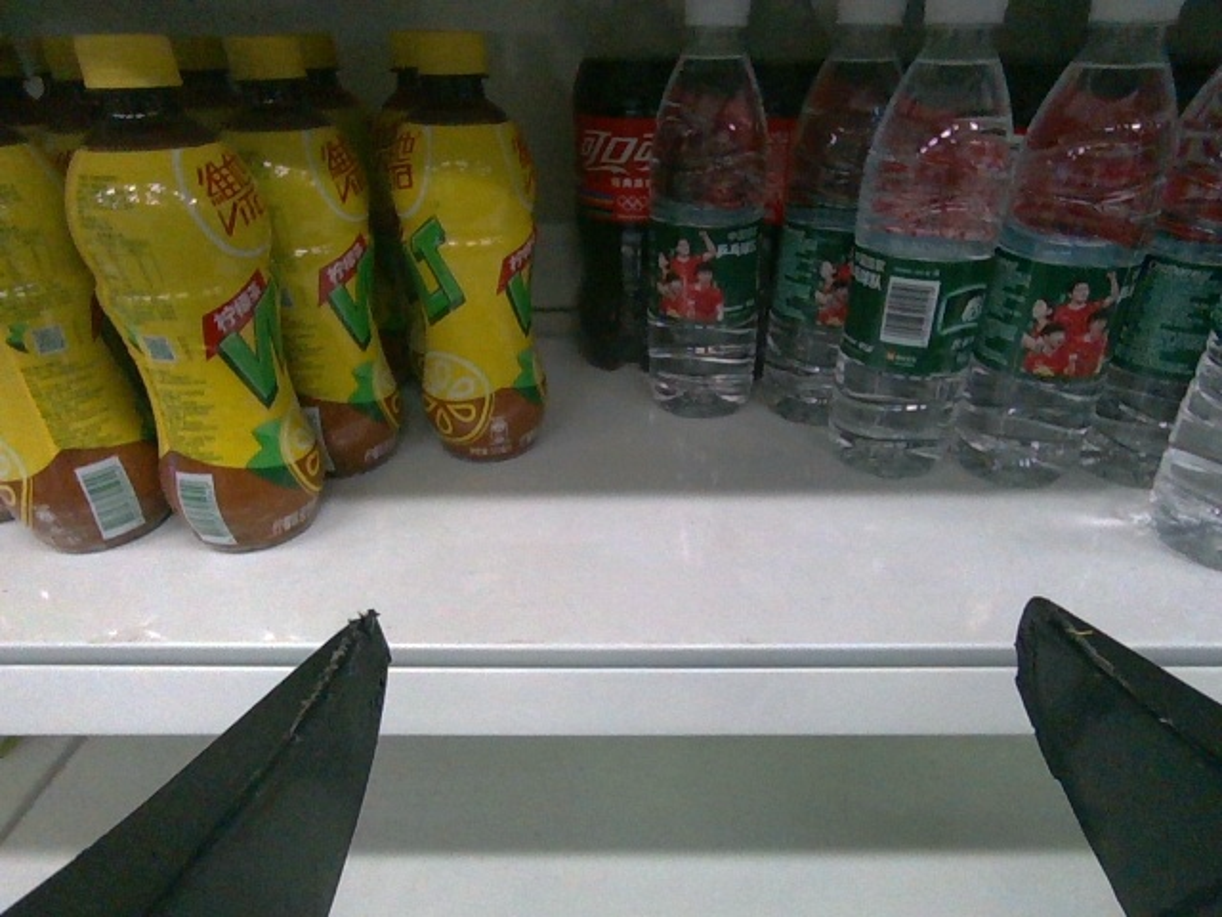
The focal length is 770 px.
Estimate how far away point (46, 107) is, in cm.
35.1
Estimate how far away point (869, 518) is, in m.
0.373
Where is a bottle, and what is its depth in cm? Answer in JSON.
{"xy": [936, 182], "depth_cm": 33.2}
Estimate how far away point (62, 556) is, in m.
0.340
